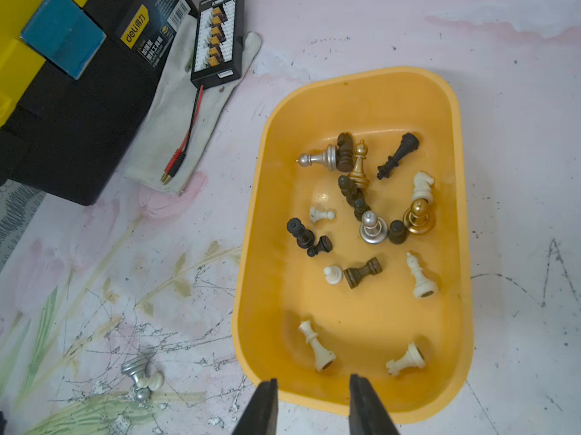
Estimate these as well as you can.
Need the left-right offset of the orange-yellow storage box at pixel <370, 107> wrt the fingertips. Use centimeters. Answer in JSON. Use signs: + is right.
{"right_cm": 5.6}
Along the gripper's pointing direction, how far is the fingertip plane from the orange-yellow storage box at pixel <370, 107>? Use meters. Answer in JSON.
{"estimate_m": 0.233}
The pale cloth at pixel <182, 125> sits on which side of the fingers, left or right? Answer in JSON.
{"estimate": "left"}
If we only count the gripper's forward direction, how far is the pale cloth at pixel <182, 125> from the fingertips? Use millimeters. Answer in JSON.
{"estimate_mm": 348}
